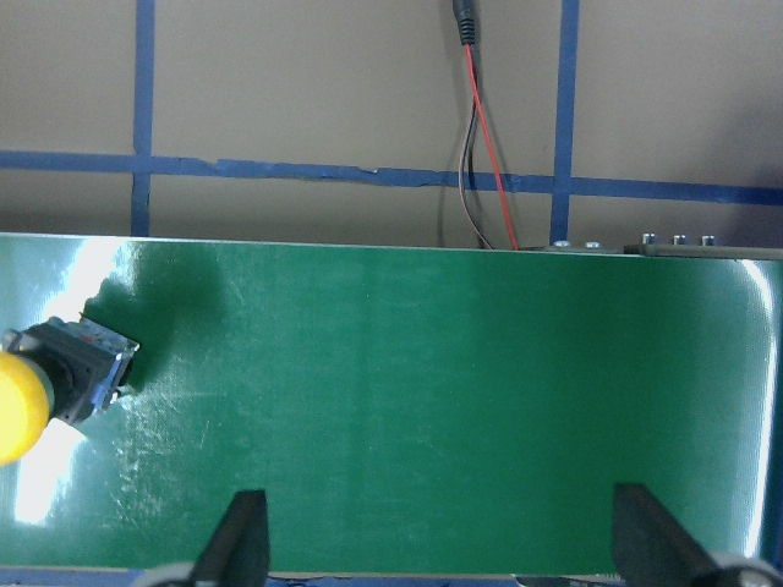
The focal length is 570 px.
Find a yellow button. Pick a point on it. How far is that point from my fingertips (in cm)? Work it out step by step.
Where the fingertips would meet: at (435, 498), depth: about 16.0 cm
Yellow button: at (22, 391), depth: about 19.4 cm
Ahead = object depth - fingertip depth = 19.4 - 16.0 = 3.4 cm
Right of the fingertips: about -13.9 cm
Down from the fingertips: about -2.4 cm
Straight-line distance = sqrt(ahead^2 + right^2 + down^2) = sqrt(3.4^2 + (-13.9)^2 + (-2.4)^2) = 14.5 cm
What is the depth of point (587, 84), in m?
0.322
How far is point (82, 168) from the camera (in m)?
0.315
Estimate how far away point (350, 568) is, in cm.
25.9
